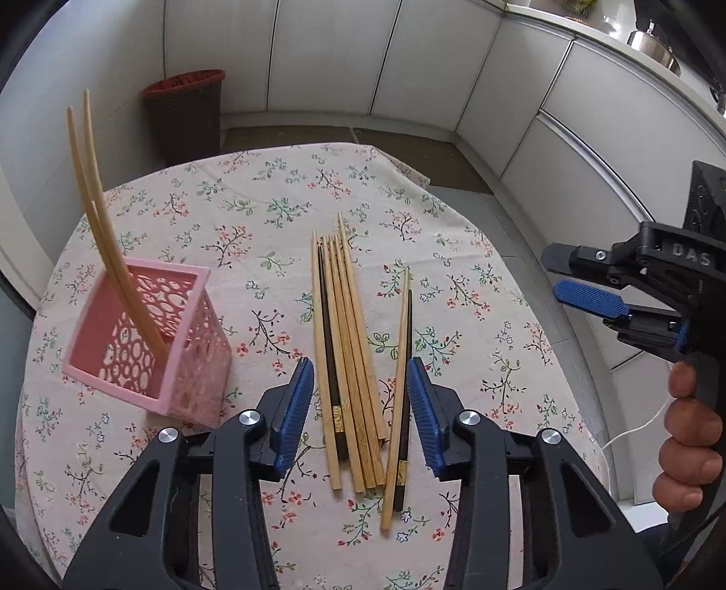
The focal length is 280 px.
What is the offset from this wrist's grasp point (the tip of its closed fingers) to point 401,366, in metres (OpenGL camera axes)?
(0.032, -0.022, -0.094)

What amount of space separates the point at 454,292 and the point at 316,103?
0.966m

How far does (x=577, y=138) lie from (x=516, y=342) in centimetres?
69.0

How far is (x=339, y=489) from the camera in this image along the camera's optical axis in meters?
0.167

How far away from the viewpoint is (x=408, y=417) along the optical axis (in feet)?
0.668

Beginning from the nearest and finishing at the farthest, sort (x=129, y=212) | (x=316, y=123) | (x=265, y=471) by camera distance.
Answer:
(x=265, y=471)
(x=129, y=212)
(x=316, y=123)

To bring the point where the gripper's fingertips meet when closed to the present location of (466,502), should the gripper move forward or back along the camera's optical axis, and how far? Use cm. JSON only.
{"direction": "back", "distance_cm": 8.1}

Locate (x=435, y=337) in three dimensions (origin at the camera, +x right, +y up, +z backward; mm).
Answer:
(67, -37, -252)

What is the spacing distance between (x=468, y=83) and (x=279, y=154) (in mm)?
996

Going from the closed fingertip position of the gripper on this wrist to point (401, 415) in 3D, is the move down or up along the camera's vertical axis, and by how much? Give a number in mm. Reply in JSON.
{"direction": "down", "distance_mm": 56}

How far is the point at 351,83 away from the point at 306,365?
1.074 metres

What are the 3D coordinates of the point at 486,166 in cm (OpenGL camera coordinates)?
(49.1, 52.2, -95.3)

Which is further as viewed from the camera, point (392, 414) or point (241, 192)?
point (241, 192)

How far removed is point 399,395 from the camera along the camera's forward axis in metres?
0.210

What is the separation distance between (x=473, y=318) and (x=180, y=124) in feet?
2.837

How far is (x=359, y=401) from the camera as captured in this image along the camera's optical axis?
20.2cm

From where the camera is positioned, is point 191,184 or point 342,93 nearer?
point 191,184

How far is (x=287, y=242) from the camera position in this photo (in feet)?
0.915

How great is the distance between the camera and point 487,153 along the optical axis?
0.899 metres

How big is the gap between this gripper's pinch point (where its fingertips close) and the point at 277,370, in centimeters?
10.5

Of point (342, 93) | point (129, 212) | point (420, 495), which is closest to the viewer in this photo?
point (420, 495)

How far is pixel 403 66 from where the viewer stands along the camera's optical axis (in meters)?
0.767

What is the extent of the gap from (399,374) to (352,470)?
86 mm

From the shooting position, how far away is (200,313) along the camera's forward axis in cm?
13.2

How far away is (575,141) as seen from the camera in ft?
1.689

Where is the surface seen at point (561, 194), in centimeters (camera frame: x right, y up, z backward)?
(57.1, 29.6, -61.6)

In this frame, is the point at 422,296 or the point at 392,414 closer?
the point at 392,414
